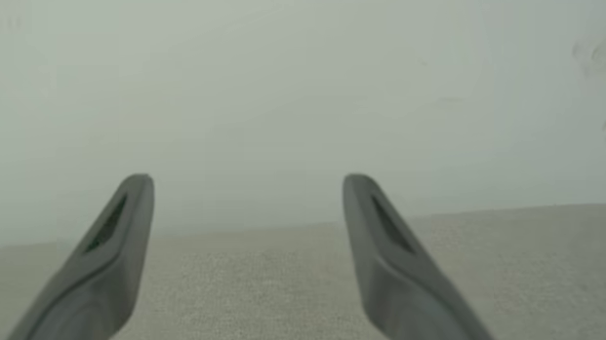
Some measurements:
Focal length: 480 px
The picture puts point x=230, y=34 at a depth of 589 mm.
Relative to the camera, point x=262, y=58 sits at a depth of 601 mm.
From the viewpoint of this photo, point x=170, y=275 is 424 mm away.
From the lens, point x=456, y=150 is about 650 mm away.
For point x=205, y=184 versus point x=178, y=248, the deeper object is point x=205, y=184.
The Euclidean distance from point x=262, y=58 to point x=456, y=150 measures 279 mm.
